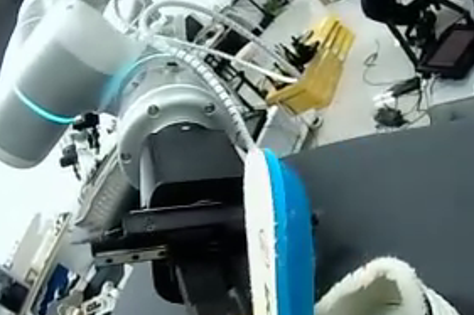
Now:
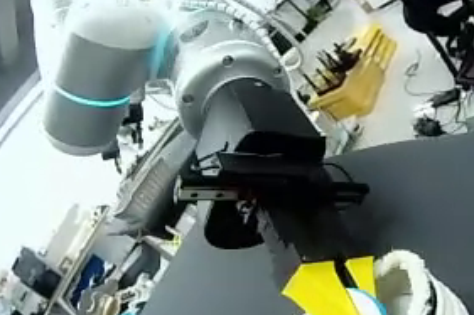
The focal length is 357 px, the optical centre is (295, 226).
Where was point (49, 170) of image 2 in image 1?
[10, 182]
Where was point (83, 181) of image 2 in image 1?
[44, 188]
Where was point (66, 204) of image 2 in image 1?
[29, 214]
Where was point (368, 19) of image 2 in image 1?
[325, 11]
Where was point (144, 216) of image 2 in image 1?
[103, 223]
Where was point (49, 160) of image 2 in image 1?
[9, 173]
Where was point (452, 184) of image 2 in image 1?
[432, 180]
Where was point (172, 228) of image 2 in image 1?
hidden
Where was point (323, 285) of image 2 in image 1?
moved
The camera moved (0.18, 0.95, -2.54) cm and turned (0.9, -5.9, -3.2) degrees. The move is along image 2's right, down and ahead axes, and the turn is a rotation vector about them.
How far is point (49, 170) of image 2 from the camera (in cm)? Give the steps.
In image 1: (10, 182)
Lens distortion: too large to triangulate
Depth by eye ≈ 369.9 cm
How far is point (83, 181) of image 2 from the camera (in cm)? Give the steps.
In image 1: (44, 188)
Lens distortion: too large to triangulate
Depth by eye ≈ 395.5 cm
